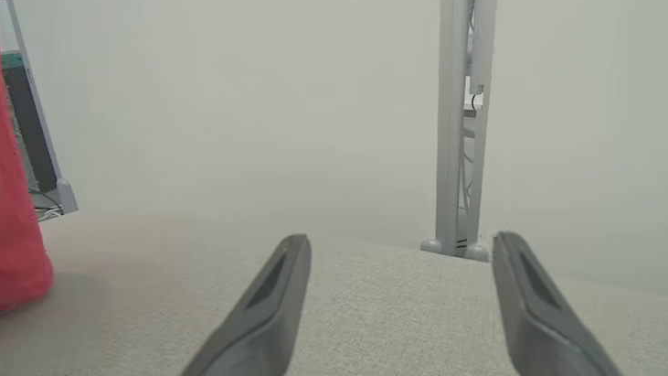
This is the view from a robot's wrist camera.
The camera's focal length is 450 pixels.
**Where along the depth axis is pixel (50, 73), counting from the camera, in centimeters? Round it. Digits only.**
107

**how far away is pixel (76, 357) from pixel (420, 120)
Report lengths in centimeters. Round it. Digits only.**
53

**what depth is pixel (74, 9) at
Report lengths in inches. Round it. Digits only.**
38

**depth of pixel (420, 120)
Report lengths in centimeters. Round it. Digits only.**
69

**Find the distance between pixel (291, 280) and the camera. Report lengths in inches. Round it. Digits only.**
4

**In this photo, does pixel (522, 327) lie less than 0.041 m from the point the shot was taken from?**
no

